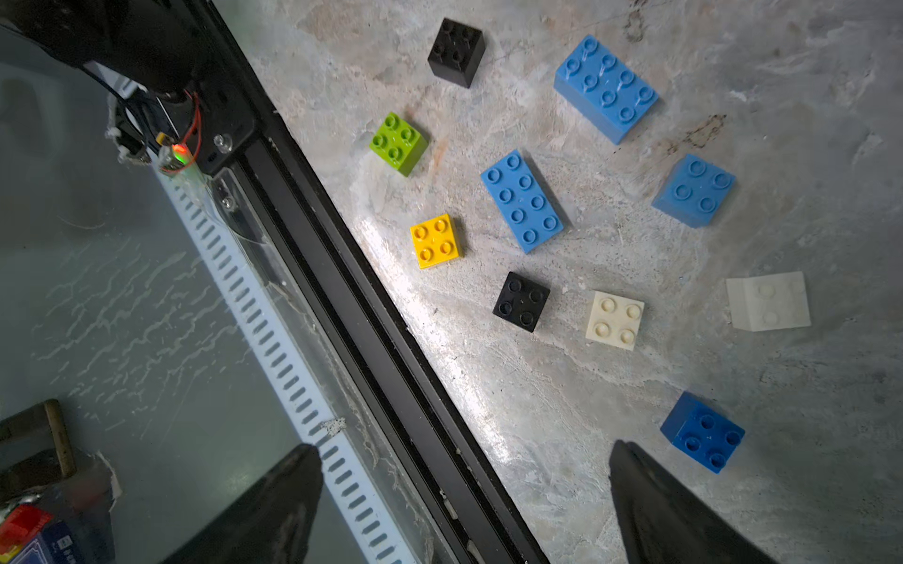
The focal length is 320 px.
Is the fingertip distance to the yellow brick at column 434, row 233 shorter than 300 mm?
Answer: yes
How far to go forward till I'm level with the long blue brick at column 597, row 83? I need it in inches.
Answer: around 7 in
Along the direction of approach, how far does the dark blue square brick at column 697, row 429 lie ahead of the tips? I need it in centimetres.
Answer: around 8 cm
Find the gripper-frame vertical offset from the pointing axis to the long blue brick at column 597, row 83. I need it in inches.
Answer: up: 4 in
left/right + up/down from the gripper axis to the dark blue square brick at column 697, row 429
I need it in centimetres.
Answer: right: 15 cm, down: 8 cm
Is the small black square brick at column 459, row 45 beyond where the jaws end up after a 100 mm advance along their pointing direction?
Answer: yes
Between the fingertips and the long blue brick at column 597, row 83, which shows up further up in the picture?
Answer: the long blue brick at column 597, row 83
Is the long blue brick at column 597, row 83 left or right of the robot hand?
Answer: right
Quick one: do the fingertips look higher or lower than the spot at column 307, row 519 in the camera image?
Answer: higher
